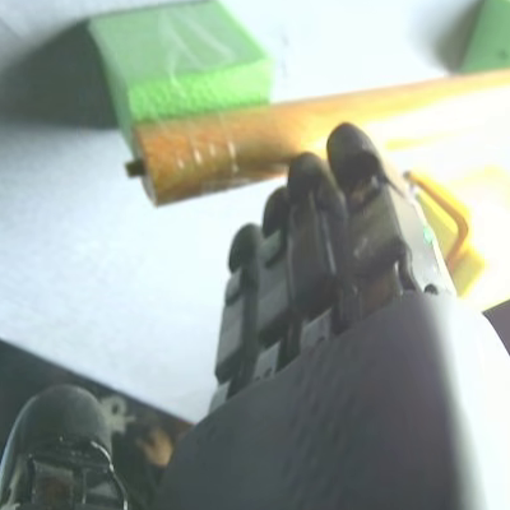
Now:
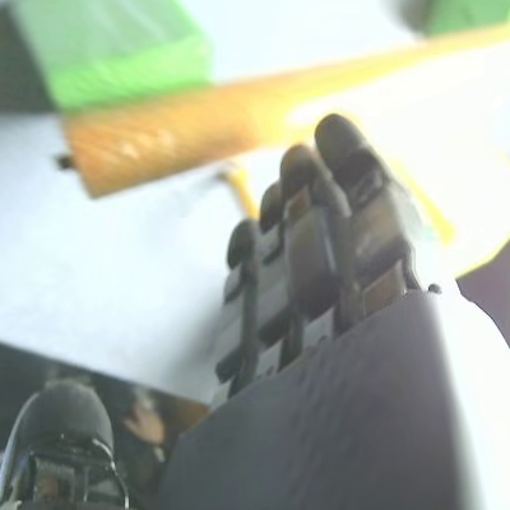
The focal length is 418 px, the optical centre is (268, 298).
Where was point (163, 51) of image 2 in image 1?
[233, 70]
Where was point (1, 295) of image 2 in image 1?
[40, 305]
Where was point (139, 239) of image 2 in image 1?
[176, 256]
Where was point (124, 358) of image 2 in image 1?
[146, 378]
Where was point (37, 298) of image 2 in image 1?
[73, 311]
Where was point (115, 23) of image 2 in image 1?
[187, 44]
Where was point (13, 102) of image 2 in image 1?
[78, 117]
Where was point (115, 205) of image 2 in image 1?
[158, 222]
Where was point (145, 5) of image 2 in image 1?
[215, 30]
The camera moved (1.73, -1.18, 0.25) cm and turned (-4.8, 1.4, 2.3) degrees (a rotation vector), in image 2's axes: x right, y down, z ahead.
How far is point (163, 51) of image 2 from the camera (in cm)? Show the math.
In image 1: (233, 70)
Lens distortion: small
With the camera's turn undone = (233, 70) rotated by (4.8, -1.4, -2.3) degrees = (210, 23)
Shift in x = 210 - 163 = 47 px
Pixels from centre = 210 - 268 = -58 px
Depth = (focal length · move right - pixels from centre · move ahead) / shift = (418 · 1.73 - (-58) · 0.25) / 47 = (723.14 - (-14.5)) / 47 = 737.64 / 47 = 15.7 cm
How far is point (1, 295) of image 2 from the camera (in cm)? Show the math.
In image 1: (40, 305)
Lens distortion: small
With the camera's turn undone = (40, 305) rotated by (4.8, -1.4, -2.3) degrees = (26, 279)
Shift in x = 26 - 1 = 25 px
Pixels from centre = 26 - 268 = -242 px
Depth = (focal length · move right - pixels from centre · move ahead) / shift = (418 · 1.73 - (-242) · 0.25) / 25 = (723.14 - (-60.5)) / 25 = 783.64 / 25 = 31.3 cm
